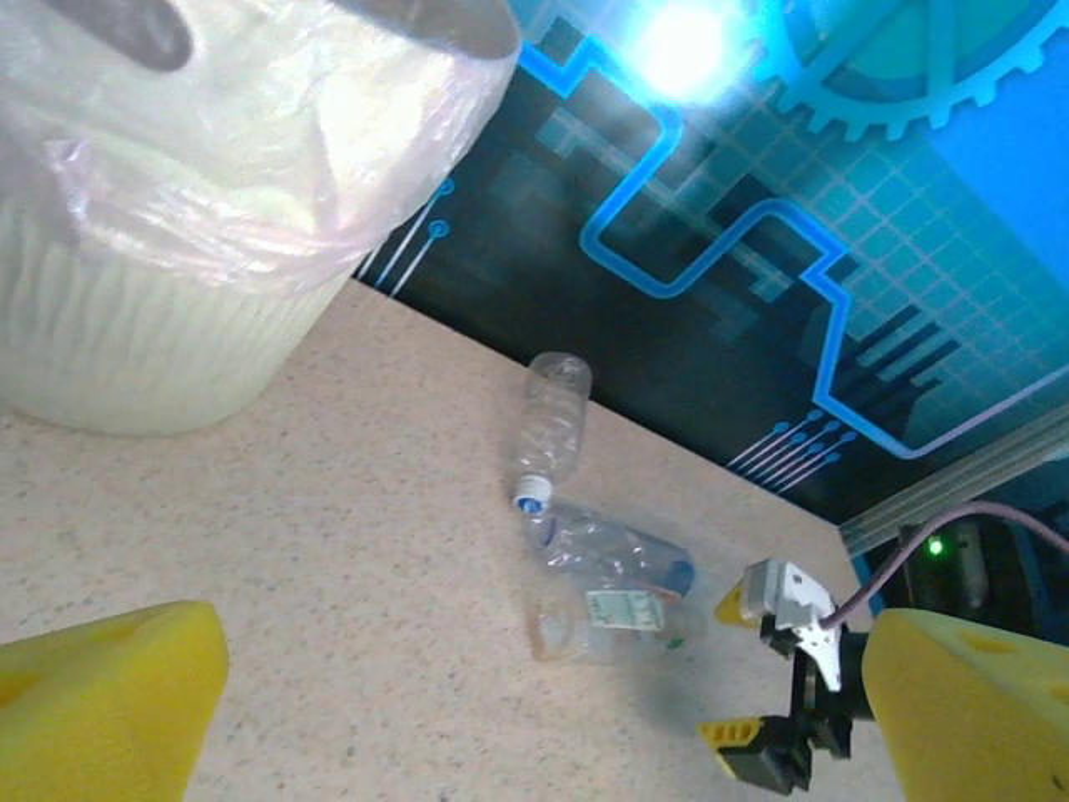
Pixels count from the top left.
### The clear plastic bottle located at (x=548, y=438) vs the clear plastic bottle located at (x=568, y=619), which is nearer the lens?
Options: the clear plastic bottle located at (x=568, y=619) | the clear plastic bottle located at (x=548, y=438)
the clear plastic bottle located at (x=568, y=619)

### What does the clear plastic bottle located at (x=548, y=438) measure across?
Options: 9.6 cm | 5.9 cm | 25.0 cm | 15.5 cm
5.9 cm

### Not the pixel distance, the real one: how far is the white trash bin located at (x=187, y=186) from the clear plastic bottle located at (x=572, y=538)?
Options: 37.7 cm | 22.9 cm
37.7 cm

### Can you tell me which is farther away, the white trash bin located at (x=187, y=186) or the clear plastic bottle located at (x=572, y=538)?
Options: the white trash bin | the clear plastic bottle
the clear plastic bottle

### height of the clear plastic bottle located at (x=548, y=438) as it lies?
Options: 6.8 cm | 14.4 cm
6.8 cm

